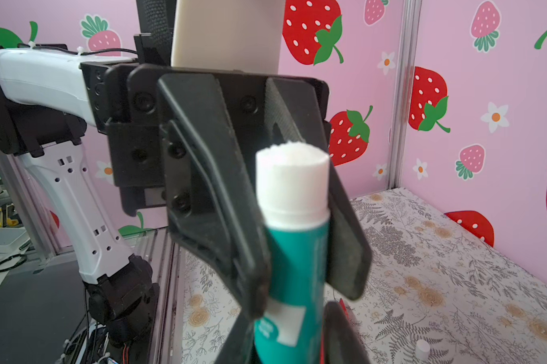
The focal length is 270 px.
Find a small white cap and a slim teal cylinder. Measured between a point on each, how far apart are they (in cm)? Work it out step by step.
Small white cap: at (292, 165), depth ≈ 6.4 cm
Slim teal cylinder: at (287, 332), depth ≈ 6.9 cm
Gap in the image plane ≈ 4.0 cm
Depth gap = 6.9 − 6.4 = 0.5 cm
Distance = √(gap in the image plane² + depth gap²) = √(4.0² + 0.5²) = 4.0 cm
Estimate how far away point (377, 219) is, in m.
0.773
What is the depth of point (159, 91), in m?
0.104
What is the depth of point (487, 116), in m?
0.627
